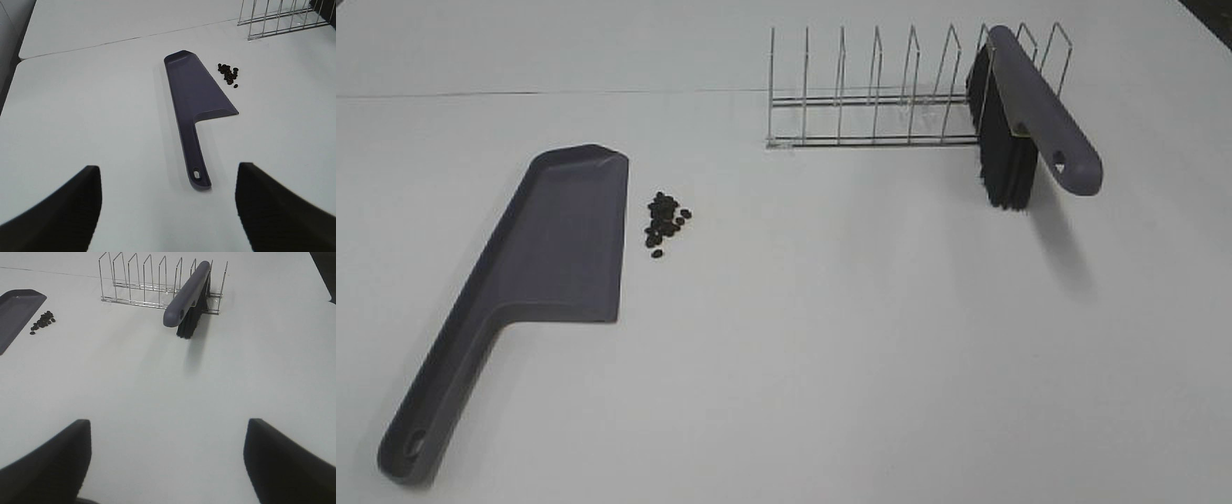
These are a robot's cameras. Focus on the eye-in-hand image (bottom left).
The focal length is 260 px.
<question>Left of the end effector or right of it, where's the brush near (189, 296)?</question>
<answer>Looks like right.</answer>
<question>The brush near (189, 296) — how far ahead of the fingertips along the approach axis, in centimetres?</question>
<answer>The brush near (189, 296): 36.6 cm.</answer>
